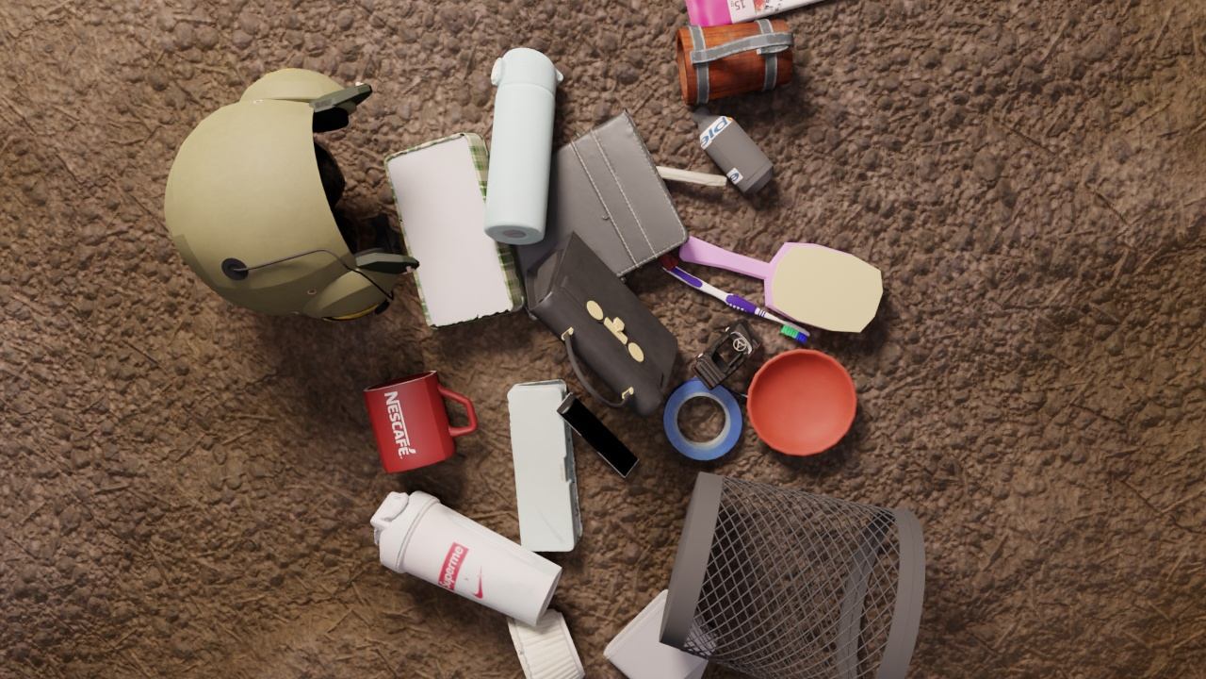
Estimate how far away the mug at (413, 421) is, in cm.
99.9
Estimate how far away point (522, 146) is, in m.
0.90
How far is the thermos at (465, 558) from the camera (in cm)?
99.6
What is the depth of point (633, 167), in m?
0.96
